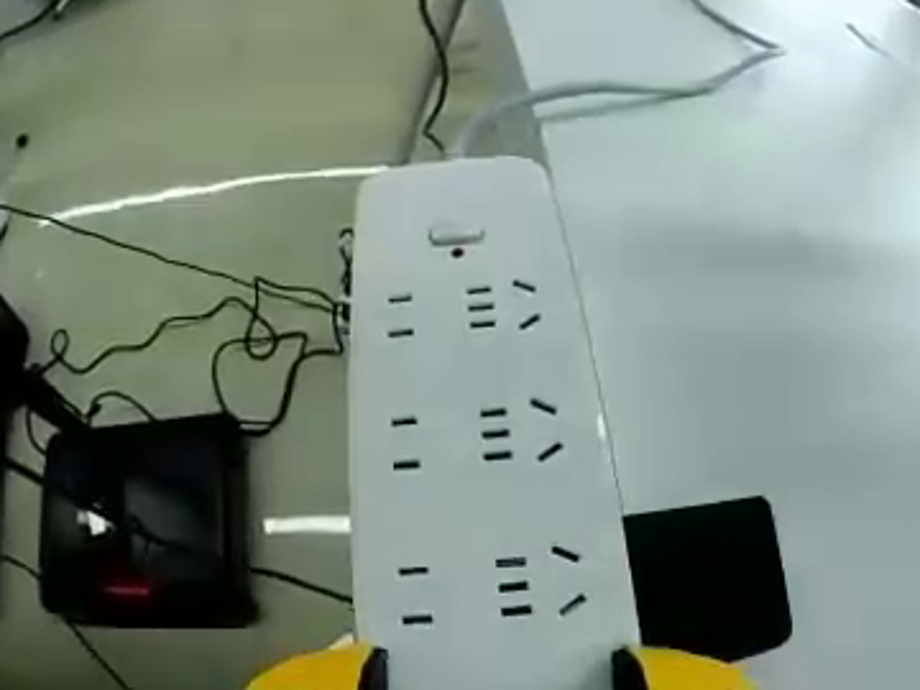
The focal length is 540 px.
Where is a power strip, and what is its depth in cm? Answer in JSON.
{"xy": [489, 520], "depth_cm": 13.7}
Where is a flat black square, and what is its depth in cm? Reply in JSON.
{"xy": [709, 576], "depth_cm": 14.6}
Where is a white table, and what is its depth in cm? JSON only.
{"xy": [865, 300], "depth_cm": 21.3}
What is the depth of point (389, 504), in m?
0.139
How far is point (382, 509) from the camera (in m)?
0.138
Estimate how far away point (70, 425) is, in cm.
60.7
